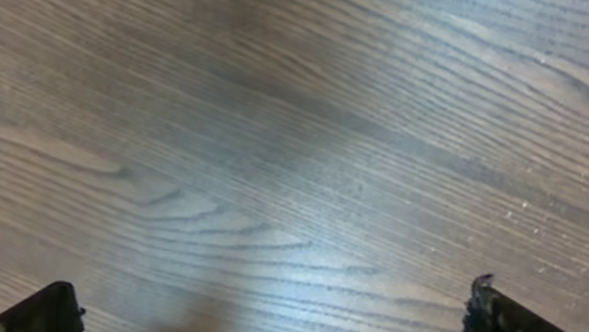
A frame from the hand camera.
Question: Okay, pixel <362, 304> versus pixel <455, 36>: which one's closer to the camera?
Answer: Pixel <455, 36>

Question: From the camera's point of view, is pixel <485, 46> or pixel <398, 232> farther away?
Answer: Pixel <398, 232>

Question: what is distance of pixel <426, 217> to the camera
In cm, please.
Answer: 30.8cm

